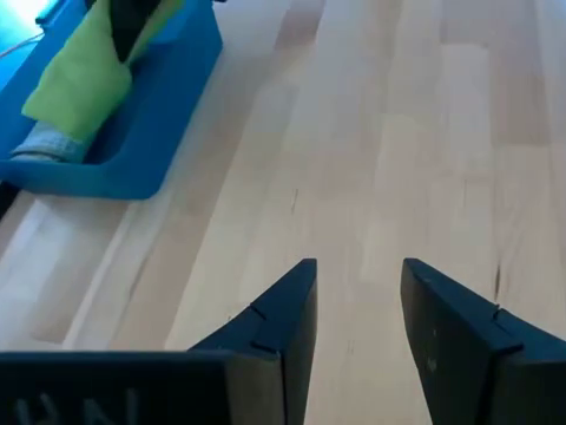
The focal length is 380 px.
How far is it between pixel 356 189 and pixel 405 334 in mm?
127

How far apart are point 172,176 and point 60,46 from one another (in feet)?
0.77

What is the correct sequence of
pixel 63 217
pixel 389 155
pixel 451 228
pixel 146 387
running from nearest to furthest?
pixel 146 387 → pixel 451 228 → pixel 389 155 → pixel 63 217

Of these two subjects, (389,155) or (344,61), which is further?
(344,61)

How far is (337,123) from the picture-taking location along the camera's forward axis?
1.215ft

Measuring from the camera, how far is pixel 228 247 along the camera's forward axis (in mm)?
332

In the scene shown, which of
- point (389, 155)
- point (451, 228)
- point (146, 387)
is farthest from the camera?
point (389, 155)

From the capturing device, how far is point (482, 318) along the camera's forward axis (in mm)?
66

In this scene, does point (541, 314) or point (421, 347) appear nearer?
point (421, 347)

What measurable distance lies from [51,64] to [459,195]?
0.36 m

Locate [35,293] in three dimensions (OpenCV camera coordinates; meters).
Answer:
(-0.221, 0.073, 0.365)

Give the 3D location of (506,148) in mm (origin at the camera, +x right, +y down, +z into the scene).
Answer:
(190, -55, 305)

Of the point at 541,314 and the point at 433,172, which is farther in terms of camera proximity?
the point at 433,172

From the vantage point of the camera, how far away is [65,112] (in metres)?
0.34

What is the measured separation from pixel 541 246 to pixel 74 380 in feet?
0.99

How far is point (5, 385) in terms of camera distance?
0.04 metres

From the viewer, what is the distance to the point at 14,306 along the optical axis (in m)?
0.36

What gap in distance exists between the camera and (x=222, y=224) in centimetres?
34.6

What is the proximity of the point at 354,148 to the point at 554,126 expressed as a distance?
17.2 cm

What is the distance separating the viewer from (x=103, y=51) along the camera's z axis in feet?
1.16

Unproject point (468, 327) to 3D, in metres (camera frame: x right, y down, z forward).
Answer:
(0.032, 0.020, 0.063)

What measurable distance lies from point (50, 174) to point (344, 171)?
10.52 inches

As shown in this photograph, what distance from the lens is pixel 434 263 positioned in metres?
0.27
